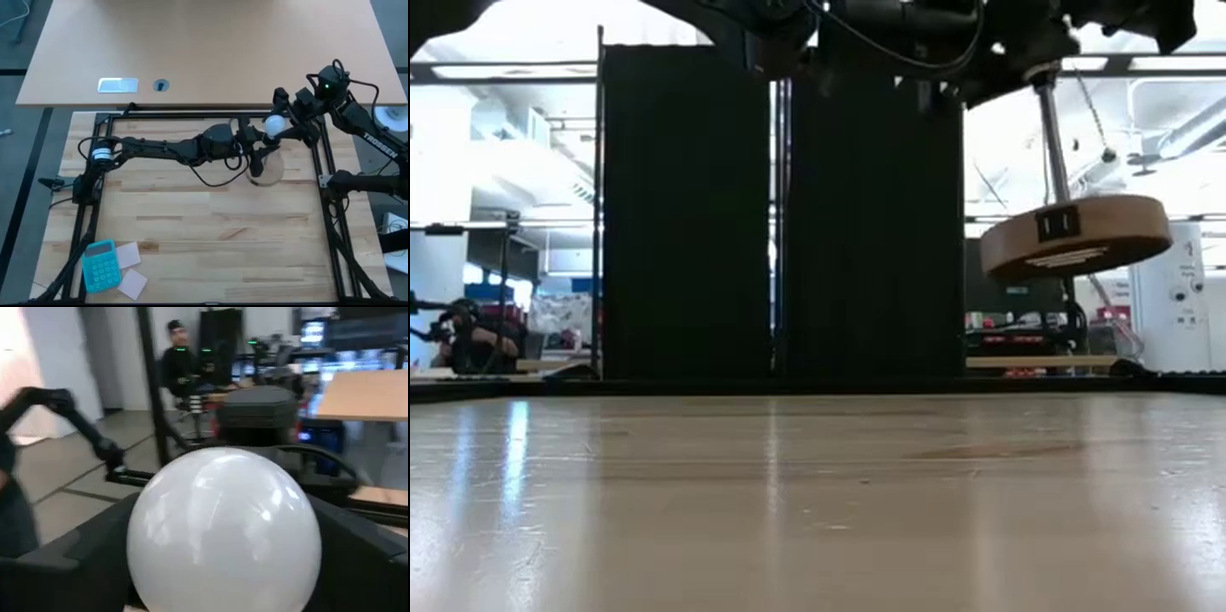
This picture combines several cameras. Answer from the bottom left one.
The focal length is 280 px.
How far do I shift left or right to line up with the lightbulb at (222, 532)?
My estimate is 0.5 cm to the left.
